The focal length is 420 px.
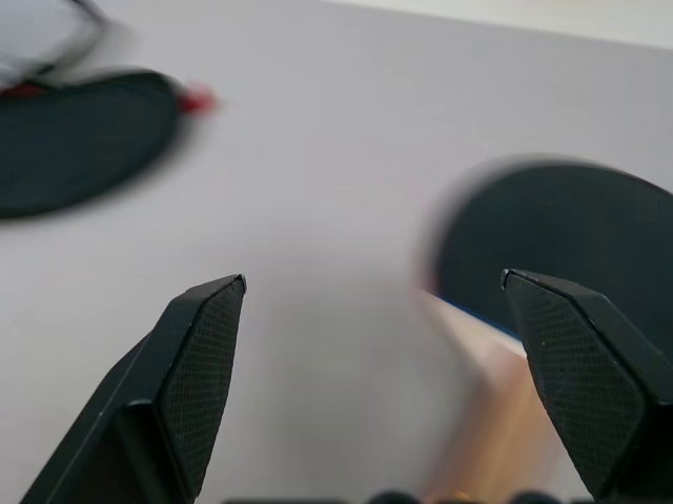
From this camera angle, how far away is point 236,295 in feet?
0.34

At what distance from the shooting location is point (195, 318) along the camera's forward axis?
0.246ft

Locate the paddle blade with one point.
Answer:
(556, 247)

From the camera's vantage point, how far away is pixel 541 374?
9.0 centimetres

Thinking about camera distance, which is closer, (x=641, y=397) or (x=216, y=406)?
(x=641, y=397)

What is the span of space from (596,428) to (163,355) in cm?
7.4

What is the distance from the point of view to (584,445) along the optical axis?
0.07m

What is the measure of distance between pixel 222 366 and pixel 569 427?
70 mm

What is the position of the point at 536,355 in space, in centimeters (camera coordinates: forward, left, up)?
(9.1, -4.6, -2.3)

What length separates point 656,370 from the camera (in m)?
0.06

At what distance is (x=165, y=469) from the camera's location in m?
0.07

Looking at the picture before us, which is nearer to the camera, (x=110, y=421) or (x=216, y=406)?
(x=110, y=421)

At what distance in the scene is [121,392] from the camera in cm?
6.1

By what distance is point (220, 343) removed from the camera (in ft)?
0.29

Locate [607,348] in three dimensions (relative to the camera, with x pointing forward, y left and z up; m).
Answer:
(0.068, -0.046, -0.016)

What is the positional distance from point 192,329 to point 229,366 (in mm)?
26

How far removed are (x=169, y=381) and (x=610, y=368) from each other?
70 mm
